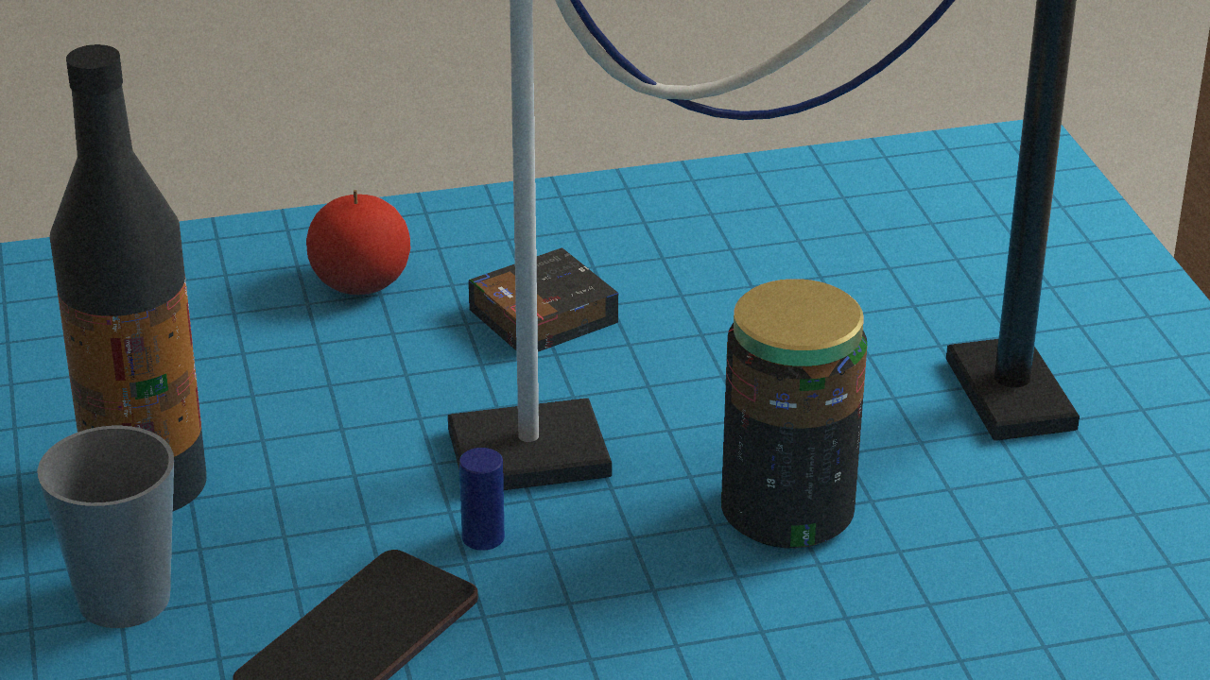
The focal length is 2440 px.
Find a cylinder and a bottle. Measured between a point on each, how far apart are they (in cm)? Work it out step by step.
Cylinder: pixel (482, 499), depth: about 147.0 cm
Bottle: pixel (124, 280), depth: about 142.3 cm
Gap in the image plane: about 24.4 cm
Depth gap = 147.0 - 142.3 = 4.7 cm
Distance = sqrt(gap in the image plane^2 + depth gap^2) = sqrt(24.4^2 + 4.7^2) = 24.8 cm
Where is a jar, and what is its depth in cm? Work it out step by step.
Location: (793, 413)
Edges: (789, 547), (799, 278)
Span in pixels = sqrt((799 - 789)^2 + (547 - 278)^2) = 269 px
Actual span: about 16.4 cm
Distance = focal length * actual span / span in pixels = 2440 * 16.4 / 269 = 148.8 cm
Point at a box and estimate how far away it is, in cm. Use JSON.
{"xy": [560, 300], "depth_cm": 167.9}
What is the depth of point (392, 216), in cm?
170.9
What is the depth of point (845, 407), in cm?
144.2
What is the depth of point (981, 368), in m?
1.632
